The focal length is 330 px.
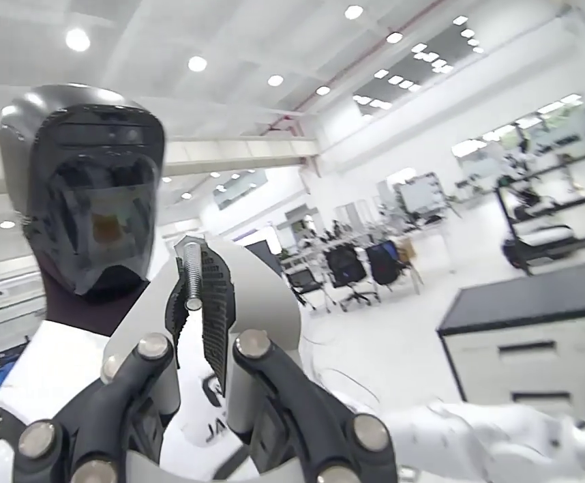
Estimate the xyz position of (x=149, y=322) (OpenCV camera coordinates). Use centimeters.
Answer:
(-4.3, 2.4, 9.0)

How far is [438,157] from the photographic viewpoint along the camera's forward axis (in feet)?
21.337

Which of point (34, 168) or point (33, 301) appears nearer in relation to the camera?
point (34, 168)

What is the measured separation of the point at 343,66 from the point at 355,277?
15.747 feet

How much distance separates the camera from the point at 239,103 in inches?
246.70

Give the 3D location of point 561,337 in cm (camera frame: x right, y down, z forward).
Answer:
(56.9, 20.4, 77.3)

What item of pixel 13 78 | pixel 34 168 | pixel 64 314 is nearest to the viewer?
pixel 34 168

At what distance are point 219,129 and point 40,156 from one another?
22.748ft

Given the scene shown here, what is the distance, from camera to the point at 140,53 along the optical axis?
4174 mm

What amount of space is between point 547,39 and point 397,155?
2.670 meters

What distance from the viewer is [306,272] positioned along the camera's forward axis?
4.522 m

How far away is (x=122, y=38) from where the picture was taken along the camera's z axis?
12.561ft

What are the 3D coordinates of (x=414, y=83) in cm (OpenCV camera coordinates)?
(224.2, -299.3, 690.5)

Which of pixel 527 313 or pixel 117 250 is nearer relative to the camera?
pixel 117 250

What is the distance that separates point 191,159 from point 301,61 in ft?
8.572

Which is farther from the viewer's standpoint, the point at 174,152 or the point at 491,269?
the point at 174,152

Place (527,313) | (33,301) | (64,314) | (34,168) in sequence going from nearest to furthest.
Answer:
(34,168)
(64,314)
(527,313)
(33,301)

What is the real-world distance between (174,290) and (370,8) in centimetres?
680.8

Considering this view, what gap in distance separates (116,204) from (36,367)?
18.5 cm

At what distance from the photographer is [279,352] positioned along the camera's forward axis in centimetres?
8.5

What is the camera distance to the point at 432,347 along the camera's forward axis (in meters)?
2.863

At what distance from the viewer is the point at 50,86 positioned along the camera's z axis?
0.293 metres

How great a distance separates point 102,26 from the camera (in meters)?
3.546
